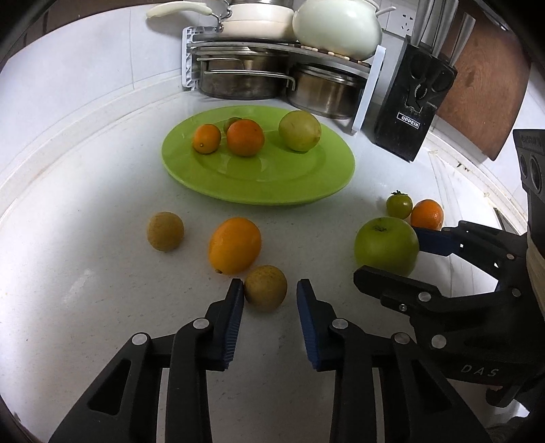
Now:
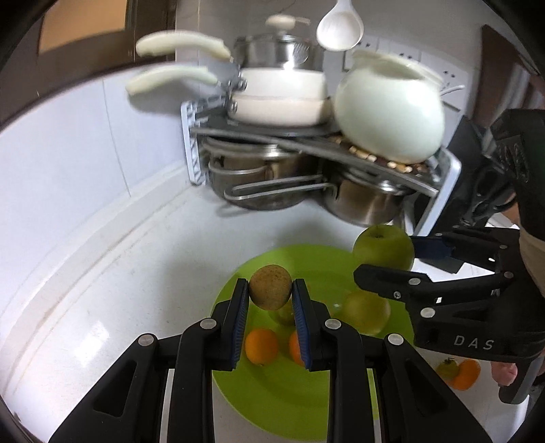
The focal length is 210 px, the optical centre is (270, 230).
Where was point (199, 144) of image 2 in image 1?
[193, 57]
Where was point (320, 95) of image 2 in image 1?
[285, 20]
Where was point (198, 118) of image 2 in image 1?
[194, 39]
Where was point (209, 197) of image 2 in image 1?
[195, 95]
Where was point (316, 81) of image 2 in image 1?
[283, 12]
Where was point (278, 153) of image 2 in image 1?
[250, 52]
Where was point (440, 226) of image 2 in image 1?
[386, 109]
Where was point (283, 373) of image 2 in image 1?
[224, 163]
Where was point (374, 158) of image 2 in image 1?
[321, 51]
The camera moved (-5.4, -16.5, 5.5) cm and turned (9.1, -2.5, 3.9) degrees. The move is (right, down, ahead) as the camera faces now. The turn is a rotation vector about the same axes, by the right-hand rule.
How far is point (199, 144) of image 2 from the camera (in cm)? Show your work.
Same point in image 1: (193, 57)
Lens distortion: too large to triangulate
Depth ≈ 32.8 cm
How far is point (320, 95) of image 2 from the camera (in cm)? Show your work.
Same point in image 1: (285, 20)
Lens distortion: too large to triangulate
Depth ≈ 24.7 cm
